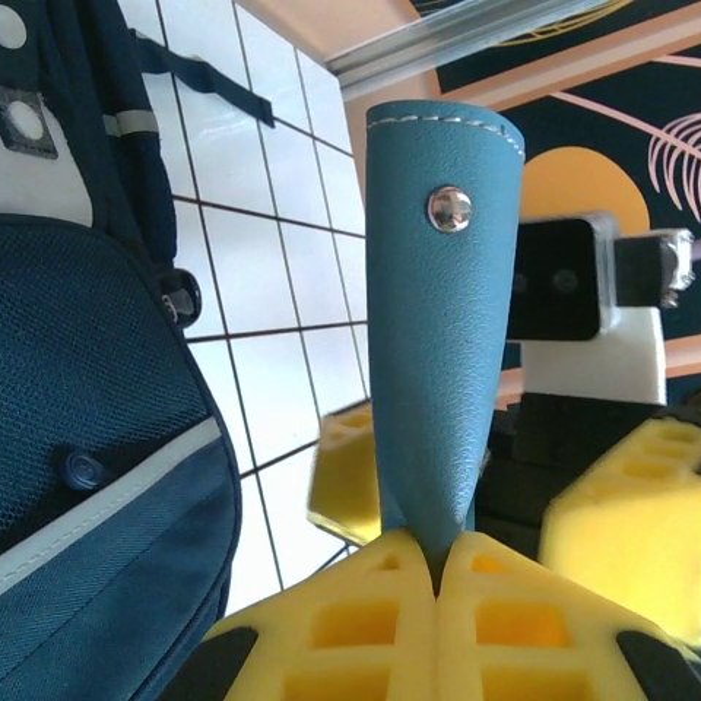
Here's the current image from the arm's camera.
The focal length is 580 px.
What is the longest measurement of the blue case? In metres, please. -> 0.066
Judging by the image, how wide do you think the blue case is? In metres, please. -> 0.021
